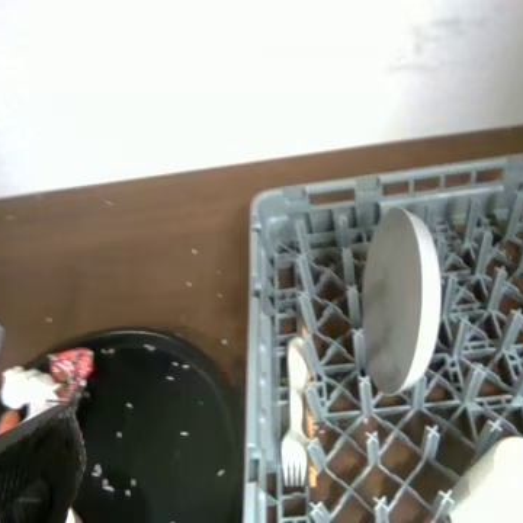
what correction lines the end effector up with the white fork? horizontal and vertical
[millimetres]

left 12, then down 302

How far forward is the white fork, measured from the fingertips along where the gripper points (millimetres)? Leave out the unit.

293

